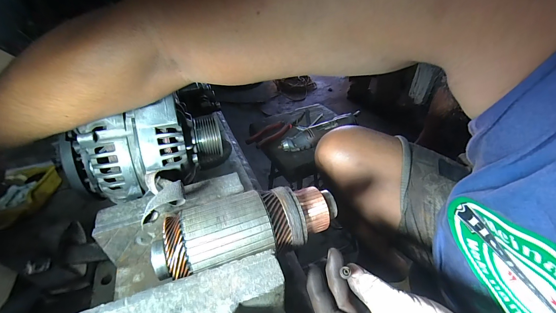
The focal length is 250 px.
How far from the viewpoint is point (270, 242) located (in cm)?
22.2

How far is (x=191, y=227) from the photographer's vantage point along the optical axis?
21.2 centimetres

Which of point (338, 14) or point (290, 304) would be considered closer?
point (338, 14)

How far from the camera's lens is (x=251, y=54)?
0.602ft

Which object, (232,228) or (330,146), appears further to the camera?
(330,146)

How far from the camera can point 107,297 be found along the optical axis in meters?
0.26

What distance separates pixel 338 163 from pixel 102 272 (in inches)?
14.42

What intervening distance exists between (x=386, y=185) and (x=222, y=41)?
0.36m

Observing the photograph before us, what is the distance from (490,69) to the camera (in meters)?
0.14

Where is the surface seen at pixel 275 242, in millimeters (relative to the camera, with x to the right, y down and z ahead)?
(-3, 76, 223)

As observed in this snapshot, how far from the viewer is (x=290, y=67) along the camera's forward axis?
0.19m

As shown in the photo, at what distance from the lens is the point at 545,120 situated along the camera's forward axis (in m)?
0.15

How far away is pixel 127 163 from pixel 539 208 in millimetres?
355

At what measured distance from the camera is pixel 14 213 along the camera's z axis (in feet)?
1.04

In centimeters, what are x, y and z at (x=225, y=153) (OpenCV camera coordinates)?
(-9.8, -0.6, 47.1)

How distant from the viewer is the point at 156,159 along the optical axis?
299 mm

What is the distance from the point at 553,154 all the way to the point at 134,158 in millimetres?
362

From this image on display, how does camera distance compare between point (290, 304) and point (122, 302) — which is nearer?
point (122, 302)

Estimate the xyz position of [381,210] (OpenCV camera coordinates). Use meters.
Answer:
(0.185, 0.098, 0.455)

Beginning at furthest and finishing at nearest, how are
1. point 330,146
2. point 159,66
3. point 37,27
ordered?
point 37,27
point 330,146
point 159,66

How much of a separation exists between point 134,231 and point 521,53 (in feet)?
1.02

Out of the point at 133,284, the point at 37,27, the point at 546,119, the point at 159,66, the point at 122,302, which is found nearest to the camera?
the point at 546,119

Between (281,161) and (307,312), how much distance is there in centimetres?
35.3
